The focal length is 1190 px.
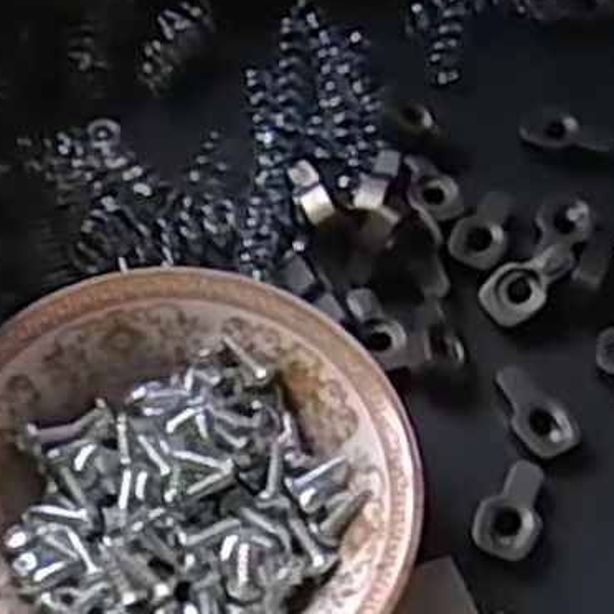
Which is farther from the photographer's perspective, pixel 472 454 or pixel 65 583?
pixel 472 454

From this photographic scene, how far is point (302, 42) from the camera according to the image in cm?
40.7

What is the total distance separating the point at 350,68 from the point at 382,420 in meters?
0.145

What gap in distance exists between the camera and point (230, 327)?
32.0 centimetres

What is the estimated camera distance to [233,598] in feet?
0.965

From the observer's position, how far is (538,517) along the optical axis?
32.9cm

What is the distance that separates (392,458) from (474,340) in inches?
3.00

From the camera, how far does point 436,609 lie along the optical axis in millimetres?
315

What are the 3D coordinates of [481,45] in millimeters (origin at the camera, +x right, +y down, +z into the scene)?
(58, -87, 416)

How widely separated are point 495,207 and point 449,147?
26 millimetres

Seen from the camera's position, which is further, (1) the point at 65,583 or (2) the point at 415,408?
(2) the point at 415,408

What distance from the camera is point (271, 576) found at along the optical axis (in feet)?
0.951

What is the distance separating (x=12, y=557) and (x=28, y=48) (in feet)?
0.589

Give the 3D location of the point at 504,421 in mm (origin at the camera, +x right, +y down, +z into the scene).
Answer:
(57, 34, 349)

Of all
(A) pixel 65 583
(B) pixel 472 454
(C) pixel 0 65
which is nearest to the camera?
(A) pixel 65 583

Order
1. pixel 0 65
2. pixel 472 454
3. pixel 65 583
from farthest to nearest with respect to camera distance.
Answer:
pixel 0 65, pixel 472 454, pixel 65 583

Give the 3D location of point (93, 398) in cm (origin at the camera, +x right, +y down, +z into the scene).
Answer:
(-5.8, 2.5, 32.3)

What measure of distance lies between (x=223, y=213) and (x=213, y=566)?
12.0cm

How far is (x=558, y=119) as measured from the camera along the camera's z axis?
15.71 inches

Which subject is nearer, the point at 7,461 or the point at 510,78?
the point at 7,461

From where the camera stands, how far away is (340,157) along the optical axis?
387 mm

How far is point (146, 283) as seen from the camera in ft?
1.045
